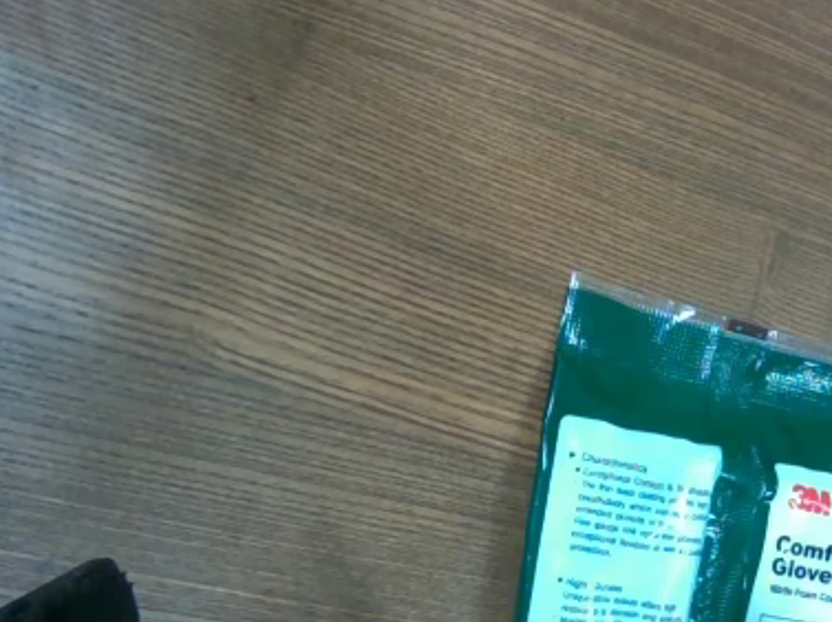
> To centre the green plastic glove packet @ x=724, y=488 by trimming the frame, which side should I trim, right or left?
left
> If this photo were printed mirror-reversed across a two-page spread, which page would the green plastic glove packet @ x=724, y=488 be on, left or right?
left
